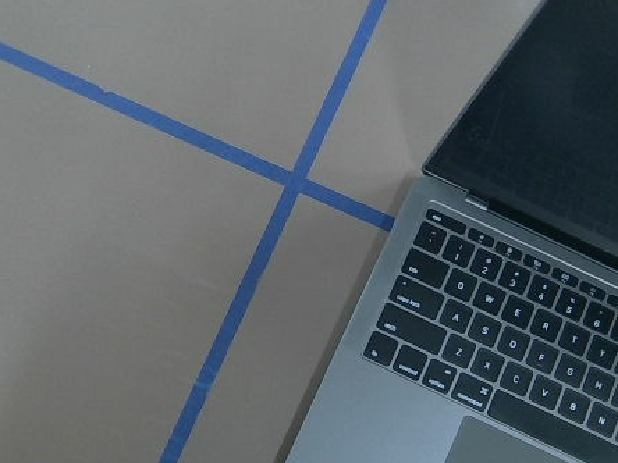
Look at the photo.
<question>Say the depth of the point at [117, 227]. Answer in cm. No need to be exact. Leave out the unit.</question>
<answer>40</answer>
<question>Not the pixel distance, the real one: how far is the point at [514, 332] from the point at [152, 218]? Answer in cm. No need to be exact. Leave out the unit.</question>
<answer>23</answer>
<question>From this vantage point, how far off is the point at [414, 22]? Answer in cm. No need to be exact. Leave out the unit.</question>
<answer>43</answer>
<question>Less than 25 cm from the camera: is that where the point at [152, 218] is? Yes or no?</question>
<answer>no</answer>
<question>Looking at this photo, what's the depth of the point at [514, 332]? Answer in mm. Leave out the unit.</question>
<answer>400</answer>
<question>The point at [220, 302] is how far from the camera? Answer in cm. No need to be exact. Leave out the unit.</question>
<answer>39</answer>
